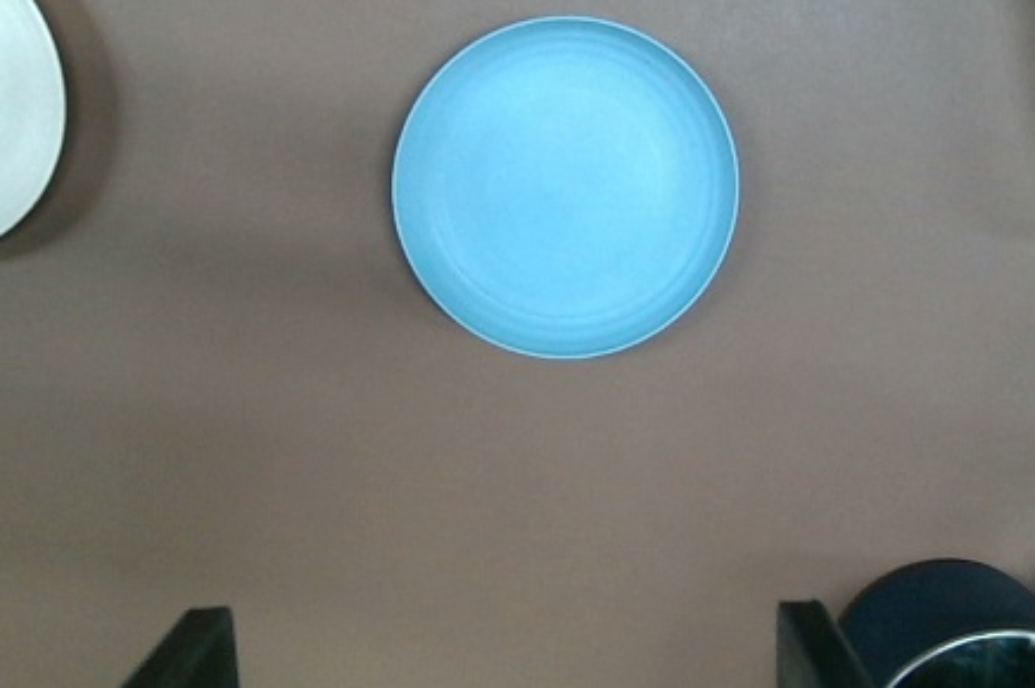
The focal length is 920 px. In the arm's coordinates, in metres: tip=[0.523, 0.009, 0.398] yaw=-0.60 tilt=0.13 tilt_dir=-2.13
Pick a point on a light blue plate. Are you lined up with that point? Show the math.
Light blue plate: pixel (566, 186)
Spot straight below the gripper: (542, 215)
Gap right in the picture ≈ 0.015 m
Gap up in the picture ≈ 0.017 m
Picture right, in the arm's axes = (cos(yaw), sin(yaw)) = (cos(-0.60), sin(-0.60)) = (0.825, -0.565)
Picture up, in the arm's axes = (-sin(yaw), cos(yaw)) = (0.565, 0.825)
Move = gap right · picture right + gap up · picture up = 0.015 · (0.825, -0.565) + 0.017 · (0.565, 0.825) = (0.022, 0.006) m
New position = tip + move = (0.523, 0.009) + (0.022, 0.006) = (0.545, 0.015) m
Length of the move = √(0.022² + 0.006²) = 0.023 m
Lined up (within 0.02 m)? 0.023 ≥ 0.02, so no
